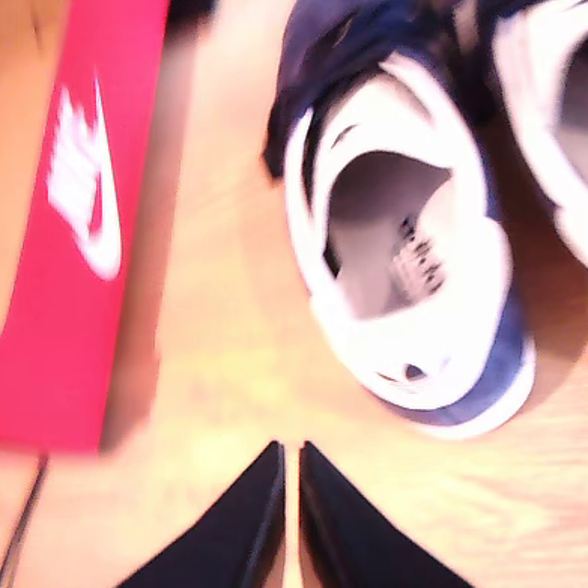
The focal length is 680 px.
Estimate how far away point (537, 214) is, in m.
0.305
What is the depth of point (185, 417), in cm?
36.5
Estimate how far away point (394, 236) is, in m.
0.283
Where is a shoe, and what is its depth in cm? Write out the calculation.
Position in the image: (399, 239)
Edges: (292, 236), (486, 175)
Size in pixels = √((486 − 292)² + (236 − 175)²) = 203 px
Real size ≈ 7.8 cm
Distance = focal length × real size / size in pixels = 680 × 7.8 / 203 = 26.1 cm
